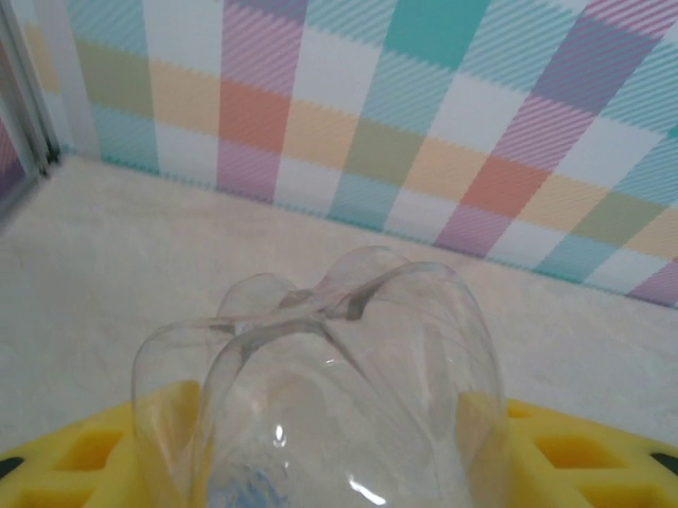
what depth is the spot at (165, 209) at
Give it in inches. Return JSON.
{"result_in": 22.4}
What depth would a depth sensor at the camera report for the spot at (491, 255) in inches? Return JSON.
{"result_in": 26.3}
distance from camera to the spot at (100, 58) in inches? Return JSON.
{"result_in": 19.7}
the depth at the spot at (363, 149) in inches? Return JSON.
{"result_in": 21.7}
